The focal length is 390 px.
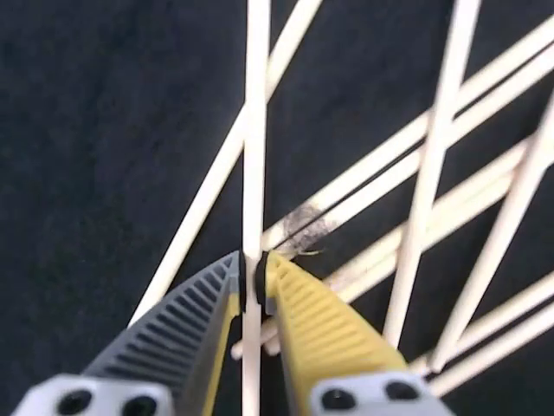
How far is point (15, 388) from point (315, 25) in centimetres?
17.5

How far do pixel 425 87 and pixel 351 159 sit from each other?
0.031 metres

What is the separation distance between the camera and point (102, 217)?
139mm

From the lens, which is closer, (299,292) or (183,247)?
(299,292)

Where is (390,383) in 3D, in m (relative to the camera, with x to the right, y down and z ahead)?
(0.024, 0.034, 0.076)

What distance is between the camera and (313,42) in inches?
4.78

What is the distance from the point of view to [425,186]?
0.414 feet

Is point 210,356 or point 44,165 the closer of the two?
point 210,356

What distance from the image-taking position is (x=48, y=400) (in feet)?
0.225

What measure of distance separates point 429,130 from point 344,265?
53mm

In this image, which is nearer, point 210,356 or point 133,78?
point 210,356

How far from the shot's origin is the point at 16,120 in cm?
12.9

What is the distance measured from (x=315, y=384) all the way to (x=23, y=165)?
118 mm

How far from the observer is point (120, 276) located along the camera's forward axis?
0.145 m

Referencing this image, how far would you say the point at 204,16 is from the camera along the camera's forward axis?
0.121m

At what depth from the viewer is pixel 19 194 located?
0.136 metres

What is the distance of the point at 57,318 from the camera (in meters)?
0.148

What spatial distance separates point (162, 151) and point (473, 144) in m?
0.101

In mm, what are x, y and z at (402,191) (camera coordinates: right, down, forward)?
(45, -4, 132)

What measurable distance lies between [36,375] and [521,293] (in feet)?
0.596

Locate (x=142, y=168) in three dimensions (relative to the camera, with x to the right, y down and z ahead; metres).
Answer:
(-0.043, -0.012, 0.134)
